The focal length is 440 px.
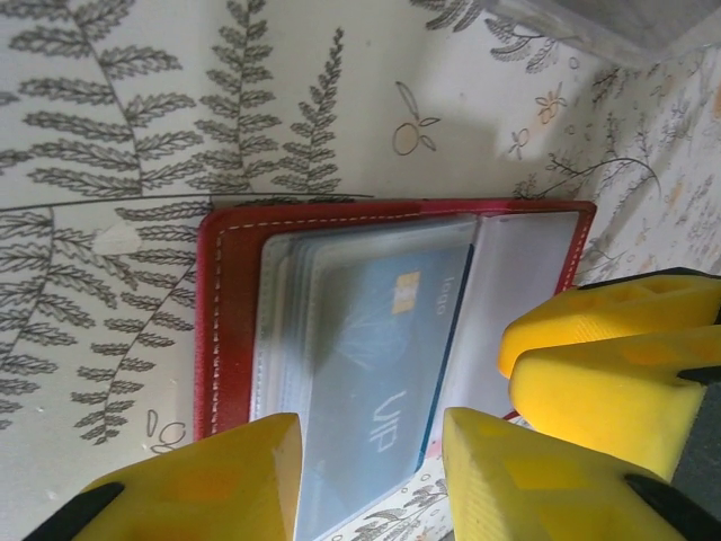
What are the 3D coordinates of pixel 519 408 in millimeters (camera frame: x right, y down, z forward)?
(40, 35, 112)

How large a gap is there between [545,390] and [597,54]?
11.6 cm

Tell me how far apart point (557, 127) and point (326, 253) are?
10.5 cm

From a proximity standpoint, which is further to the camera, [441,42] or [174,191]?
[441,42]

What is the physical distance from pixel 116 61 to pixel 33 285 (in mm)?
38

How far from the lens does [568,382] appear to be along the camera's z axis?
0.100 metres

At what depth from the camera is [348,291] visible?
0.327ft

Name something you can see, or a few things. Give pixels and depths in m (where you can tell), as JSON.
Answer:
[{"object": "clear square plastic box", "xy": [614, 27]}, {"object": "blue credit card", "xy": [372, 373], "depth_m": 0.116}]

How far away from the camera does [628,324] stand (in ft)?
0.409

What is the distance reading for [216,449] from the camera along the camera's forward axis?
0.074 metres

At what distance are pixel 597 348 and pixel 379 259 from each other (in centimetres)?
5.6

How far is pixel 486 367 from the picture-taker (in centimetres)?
16.8

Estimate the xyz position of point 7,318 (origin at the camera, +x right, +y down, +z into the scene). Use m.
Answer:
(-0.057, 0.007, 0.069)

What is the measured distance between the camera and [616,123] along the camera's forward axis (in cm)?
17.8

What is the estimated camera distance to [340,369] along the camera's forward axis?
0.108 meters

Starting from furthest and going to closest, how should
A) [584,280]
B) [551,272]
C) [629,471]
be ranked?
[584,280]
[551,272]
[629,471]

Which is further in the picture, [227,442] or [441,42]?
[441,42]

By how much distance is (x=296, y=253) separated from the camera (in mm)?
91
